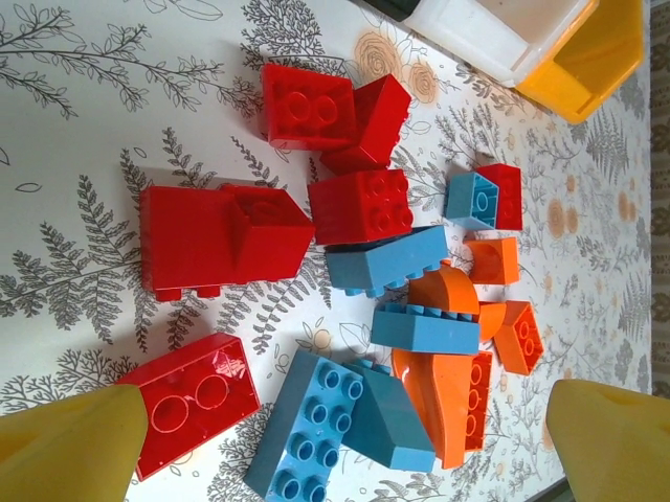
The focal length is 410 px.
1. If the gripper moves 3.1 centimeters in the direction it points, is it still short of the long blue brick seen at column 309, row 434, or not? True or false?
true
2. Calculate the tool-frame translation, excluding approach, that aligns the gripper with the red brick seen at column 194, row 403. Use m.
left 0.06 meters, down 0.04 meters
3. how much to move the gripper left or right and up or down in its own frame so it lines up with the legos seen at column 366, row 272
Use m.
right 0.01 meters, down 0.02 meters
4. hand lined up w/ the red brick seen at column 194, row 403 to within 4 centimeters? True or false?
false
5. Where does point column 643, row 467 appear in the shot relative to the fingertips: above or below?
below
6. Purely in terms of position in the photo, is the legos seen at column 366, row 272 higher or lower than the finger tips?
higher
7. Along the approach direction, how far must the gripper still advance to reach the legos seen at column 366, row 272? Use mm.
101 millimeters
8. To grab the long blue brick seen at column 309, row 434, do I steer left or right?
left
